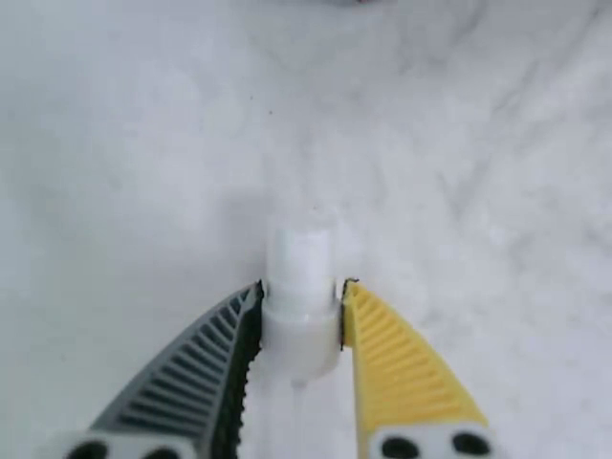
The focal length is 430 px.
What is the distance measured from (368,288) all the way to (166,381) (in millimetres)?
75

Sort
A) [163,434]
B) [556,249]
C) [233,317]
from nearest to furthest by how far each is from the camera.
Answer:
[163,434] → [233,317] → [556,249]

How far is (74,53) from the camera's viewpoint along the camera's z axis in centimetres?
14.9

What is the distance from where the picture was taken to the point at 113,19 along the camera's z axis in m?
0.147

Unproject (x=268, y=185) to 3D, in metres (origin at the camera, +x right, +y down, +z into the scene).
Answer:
(-0.013, -0.015, 0.146)

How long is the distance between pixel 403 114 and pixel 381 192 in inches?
1.03

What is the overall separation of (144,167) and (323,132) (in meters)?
0.063

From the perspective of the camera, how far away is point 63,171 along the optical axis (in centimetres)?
15.2

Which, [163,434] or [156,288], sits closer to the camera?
[163,434]

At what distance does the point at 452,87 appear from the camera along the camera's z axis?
138mm

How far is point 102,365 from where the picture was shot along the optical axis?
0.155 metres

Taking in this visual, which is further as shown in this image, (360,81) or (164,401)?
(360,81)

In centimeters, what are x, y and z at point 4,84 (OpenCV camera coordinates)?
(-10.7, -5.2, 15.2)

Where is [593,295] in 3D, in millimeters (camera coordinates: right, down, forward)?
(91, 21, 137)

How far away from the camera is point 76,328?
0.155 meters

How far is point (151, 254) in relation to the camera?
15.1 cm

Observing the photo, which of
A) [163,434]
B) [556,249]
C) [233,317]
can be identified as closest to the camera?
[163,434]

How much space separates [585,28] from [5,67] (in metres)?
0.194

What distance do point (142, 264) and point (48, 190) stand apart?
0.043 m

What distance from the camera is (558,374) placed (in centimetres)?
14.0

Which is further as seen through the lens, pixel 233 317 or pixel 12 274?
pixel 12 274

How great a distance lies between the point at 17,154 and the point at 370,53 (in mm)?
128

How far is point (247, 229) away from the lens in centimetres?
14.7
